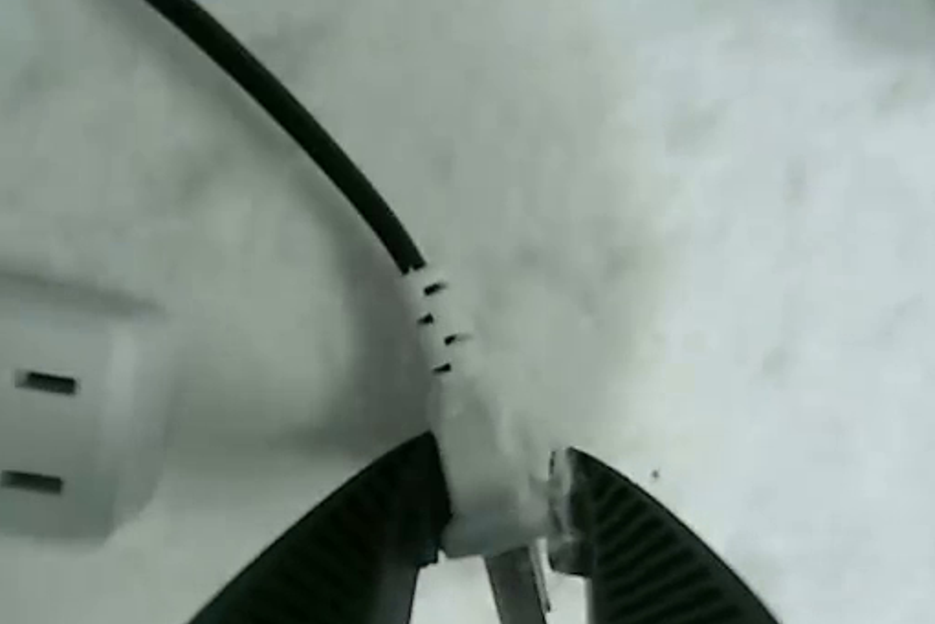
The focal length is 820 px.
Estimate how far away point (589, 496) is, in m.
0.118
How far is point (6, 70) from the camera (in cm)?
10.9
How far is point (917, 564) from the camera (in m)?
0.142
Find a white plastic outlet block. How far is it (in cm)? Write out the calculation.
Pixel: (41, 402)
Opposite edges: (52, 281), (52, 536)
Size in pixels = 536 - 281 = 255 px
Physical size ≈ 3.4 cm
Depth = focal length · physical size / size in pixels = 820 · 3.4 / 255 = 10.9 cm
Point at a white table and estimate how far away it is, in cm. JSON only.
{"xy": [813, 199], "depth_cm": 13.0}
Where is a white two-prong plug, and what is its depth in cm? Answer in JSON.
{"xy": [462, 428], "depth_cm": 11.4}
